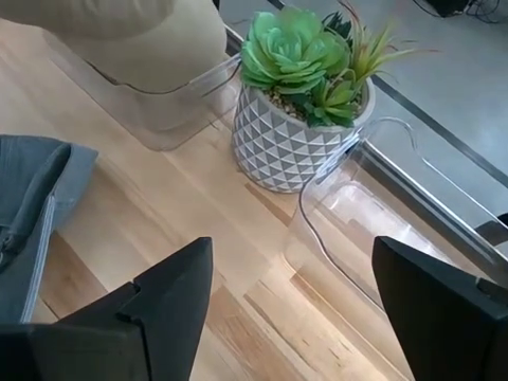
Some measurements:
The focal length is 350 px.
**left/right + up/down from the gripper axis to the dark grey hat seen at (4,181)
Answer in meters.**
Left by 0.267 meters, down by 0.053 meters.

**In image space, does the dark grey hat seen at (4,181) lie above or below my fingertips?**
Above.

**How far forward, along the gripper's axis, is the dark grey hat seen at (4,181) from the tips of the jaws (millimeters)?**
~221 millimeters.

